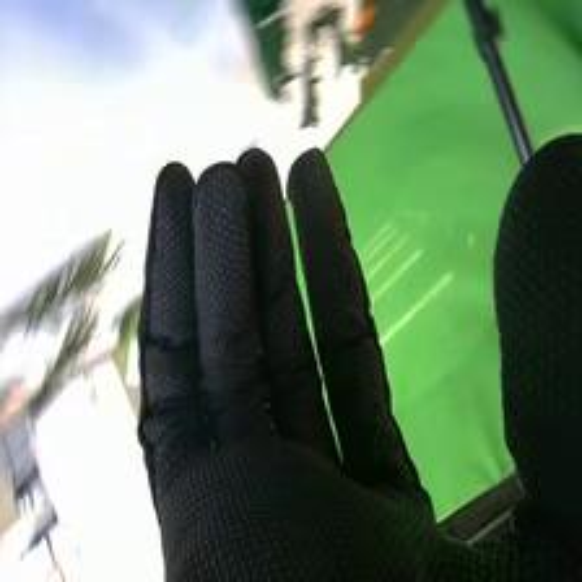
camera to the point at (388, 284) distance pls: 4.1 ft.
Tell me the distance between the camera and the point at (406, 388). The depth is 4.2 ft.
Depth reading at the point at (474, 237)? Somewhere near 3.9 ft.
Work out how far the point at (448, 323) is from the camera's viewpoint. Somewhere near 4.0 ft.
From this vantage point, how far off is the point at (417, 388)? I'd say 4.2 ft.
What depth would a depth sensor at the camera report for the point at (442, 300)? Roughly 4.0 ft.
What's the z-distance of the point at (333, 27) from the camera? That's 0.7 ft.
